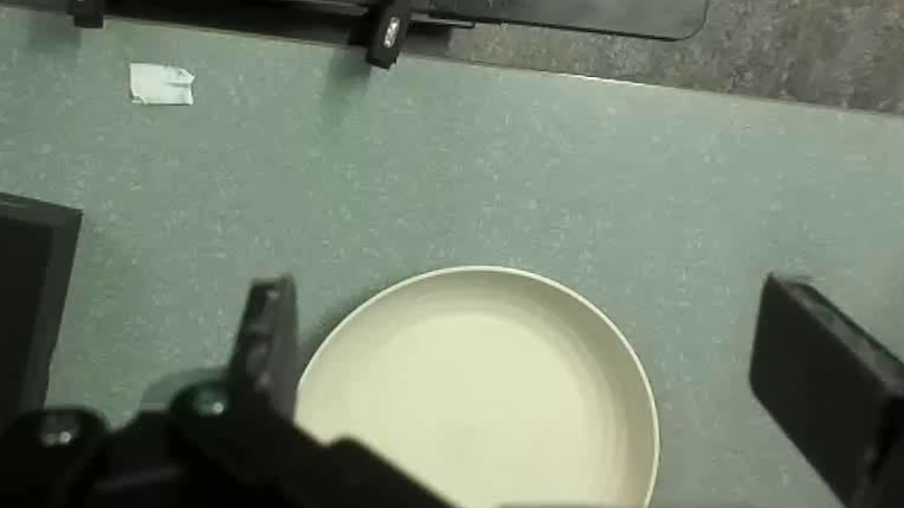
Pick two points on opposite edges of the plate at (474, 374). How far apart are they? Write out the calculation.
Real span ≈ 23.6 cm
Opposite edges: (348, 316), (656, 471)
Span in pixels = √((656 - 348)² + (471 - 316)²) = 345 px
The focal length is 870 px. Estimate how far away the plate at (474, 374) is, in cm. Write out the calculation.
Distance from the camera = focal length · real span / span in pixels = 870 · 23.6 / 345 = 59.5 cm
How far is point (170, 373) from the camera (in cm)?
59.2
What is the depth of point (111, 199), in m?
0.578
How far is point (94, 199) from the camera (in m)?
0.577
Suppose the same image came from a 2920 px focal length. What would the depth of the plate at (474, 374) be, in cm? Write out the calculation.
Distance from the camera = focal length · real span / span in pixels = 2920 · 23.6 / 345 = 199.7 cm
